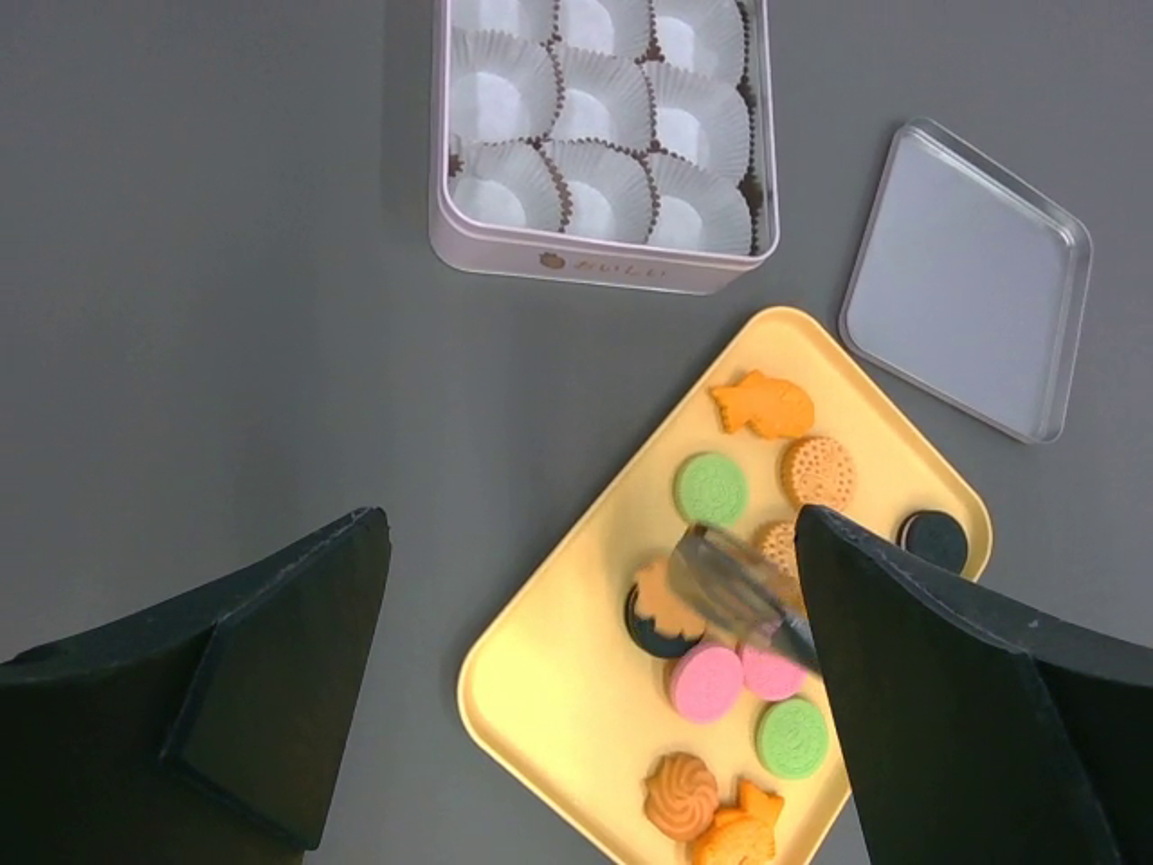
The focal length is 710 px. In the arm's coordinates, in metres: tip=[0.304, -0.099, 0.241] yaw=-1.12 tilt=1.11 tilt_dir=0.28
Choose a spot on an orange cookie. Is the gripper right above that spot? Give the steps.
Orange cookie: pixel (681, 801)
Where the gripper would land: (451, 557)
Offset right in the image ≈ 0.122 m
Offset up in the image ≈ -0.124 m
Image right, in the arm's axes = (cos(yaw), sin(yaw)) = (cos(-1.12), sin(-1.12)) = (0.436, -0.900)
Image up, in the arm's axes = (-sin(yaw), cos(yaw)) = (0.900, 0.436)
Move = offset right * image right + offset up * image up = 0.122 * (0.436, -0.900) + (-0.124) * (0.900, 0.436) = (-0.058, -0.164) m
Goal = tip + move = (0.304, -0.099) + (-0.058, -0.164) = (0.246, -0.263) m
Distance to move = sqrt((-0.058)^2 + (-0.164)^2) = 0.174 m
Lined up (within 0.02 m)? 0.174 >= 0.02, so no
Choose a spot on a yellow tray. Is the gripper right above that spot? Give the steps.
Yellow tray: pixel (559, 694)
Where the gripper would land: (451, 557)
Offset right in the image ≈ 0.059 m
Offset up in the image ≈ -0.069 m
Image right, in the arm's axes = (cos(yaw), sin(yaw)) = (cos(-1.12), sin(-1.12)) = (0.436, -0.900)
Image up, in the arm's axes = (-sin(yaw), cos(yaw)) = (0.900, 0.436)
Move = offset right * image right + offset up * image up = 0.059 * (0.436, -0.900) + (-0.069) * (0.900, 0.436) = (-0.036, -0.083) m
Goal = tip + move = (0.304, -0.099) + (-0.036, -0.083) = (0.268, -0.182) m
Distance to move = sqrt((-0.036)^2 + (-0.083)^2) = 0.090 m
Lined up (within 0.02 m)? 0.090 >= 0.02, so no
